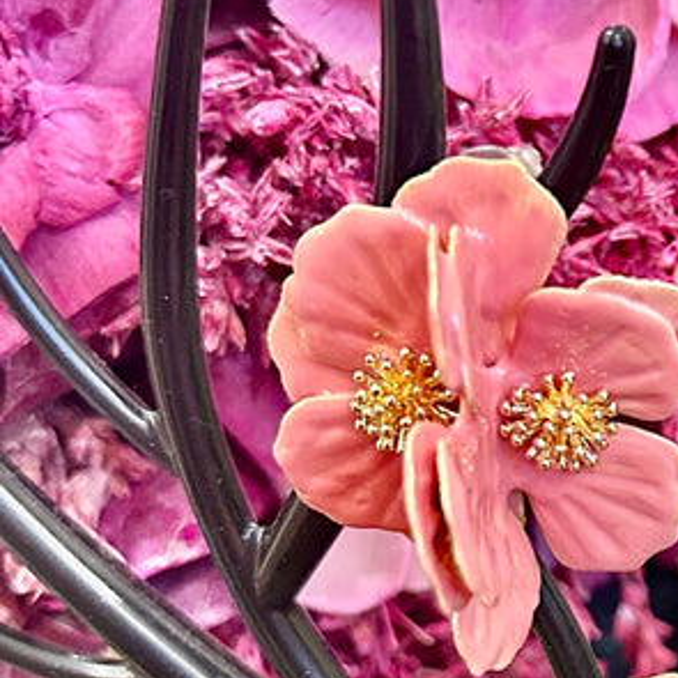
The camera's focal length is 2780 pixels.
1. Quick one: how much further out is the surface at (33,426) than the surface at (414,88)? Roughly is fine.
83 mm
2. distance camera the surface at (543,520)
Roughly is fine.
296 mm
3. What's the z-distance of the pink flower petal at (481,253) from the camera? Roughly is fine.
282 mm
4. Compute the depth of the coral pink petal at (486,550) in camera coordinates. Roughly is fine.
284 mm
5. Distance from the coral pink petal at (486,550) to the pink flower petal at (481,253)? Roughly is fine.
30 mm
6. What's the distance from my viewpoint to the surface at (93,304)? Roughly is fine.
361 mm
